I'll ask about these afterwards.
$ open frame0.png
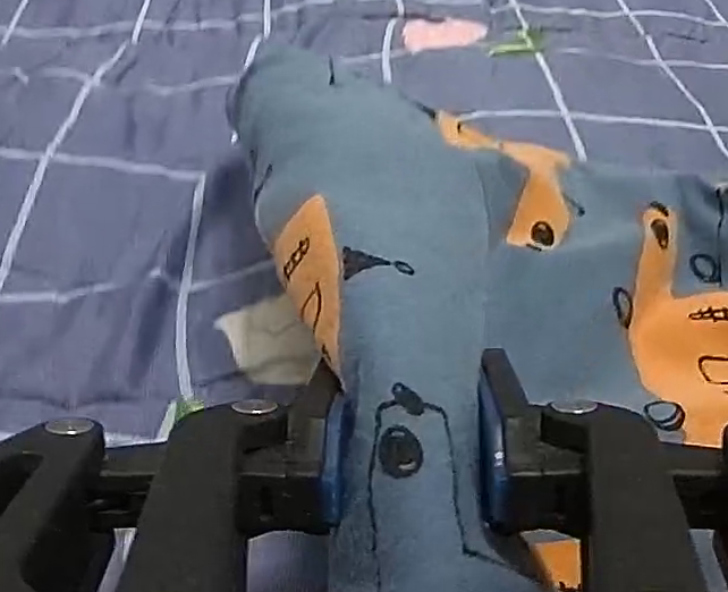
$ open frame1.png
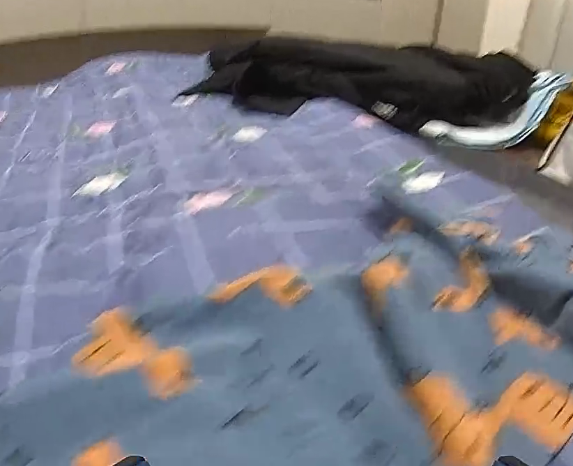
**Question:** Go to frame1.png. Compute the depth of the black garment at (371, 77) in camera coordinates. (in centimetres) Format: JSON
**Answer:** {"value_cm": 102.0}

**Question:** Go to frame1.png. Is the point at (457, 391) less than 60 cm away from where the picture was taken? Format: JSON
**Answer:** {"value": true}

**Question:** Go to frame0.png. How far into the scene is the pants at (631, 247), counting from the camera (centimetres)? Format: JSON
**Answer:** {"value_cm": 20.9}

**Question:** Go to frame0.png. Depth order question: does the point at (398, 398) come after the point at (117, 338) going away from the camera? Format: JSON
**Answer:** {"value": false}

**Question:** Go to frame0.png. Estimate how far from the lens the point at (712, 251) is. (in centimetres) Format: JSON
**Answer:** {"value_cm": 21.9}

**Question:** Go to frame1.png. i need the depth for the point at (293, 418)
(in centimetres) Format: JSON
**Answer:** {"value_cm": 22.5}

